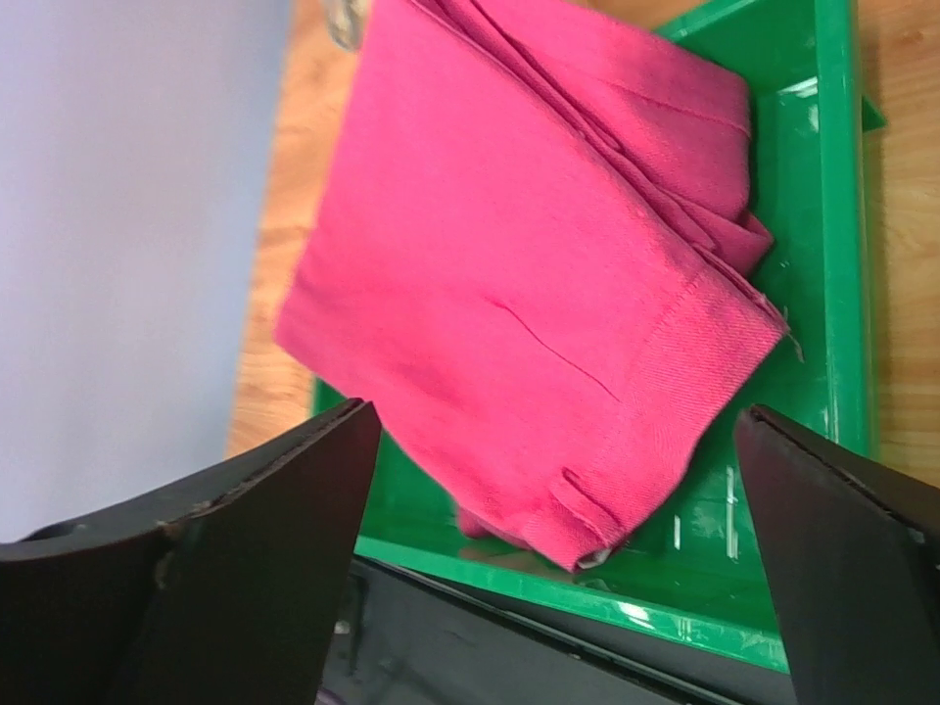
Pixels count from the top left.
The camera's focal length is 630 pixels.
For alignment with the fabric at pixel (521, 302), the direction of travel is left.
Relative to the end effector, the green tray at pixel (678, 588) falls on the right.
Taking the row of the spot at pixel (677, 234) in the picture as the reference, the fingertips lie below it.
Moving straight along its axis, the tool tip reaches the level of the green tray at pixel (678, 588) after 0.6 centimetres.
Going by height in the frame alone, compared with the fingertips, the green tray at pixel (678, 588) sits lower.
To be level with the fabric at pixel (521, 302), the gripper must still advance 13.9 centimetres.
